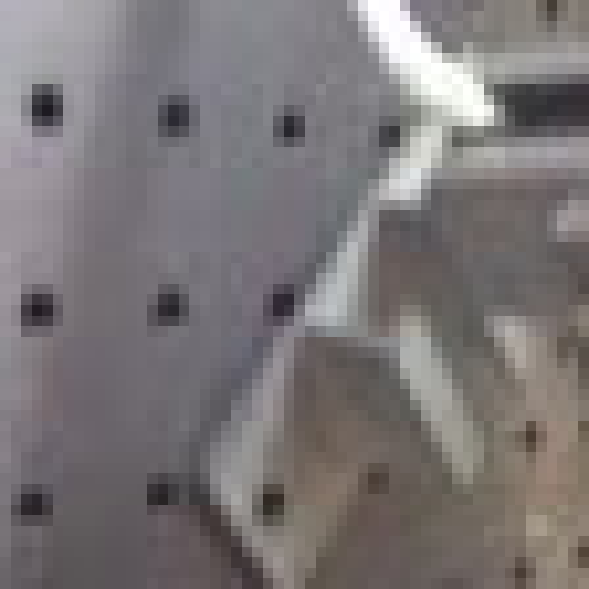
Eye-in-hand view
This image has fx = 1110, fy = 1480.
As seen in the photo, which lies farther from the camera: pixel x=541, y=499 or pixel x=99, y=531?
pixel x=541, y=499
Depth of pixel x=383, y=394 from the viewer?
about 7.8 in
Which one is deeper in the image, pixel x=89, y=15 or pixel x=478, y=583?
pixel x=478, y=583
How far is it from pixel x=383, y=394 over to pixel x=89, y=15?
about 2.8 in
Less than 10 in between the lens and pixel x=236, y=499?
yes
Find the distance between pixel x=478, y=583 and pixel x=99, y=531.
about 3.9 in
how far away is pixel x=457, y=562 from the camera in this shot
about 9.5 in
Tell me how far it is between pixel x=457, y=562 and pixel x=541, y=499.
about 1.2 in
